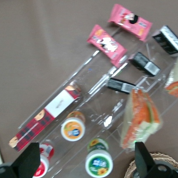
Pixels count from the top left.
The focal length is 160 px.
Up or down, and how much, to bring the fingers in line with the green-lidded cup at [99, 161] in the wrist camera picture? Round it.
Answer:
5 inches down in the tool frame.
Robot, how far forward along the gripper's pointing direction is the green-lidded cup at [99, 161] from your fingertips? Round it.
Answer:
Close to 6 inches.
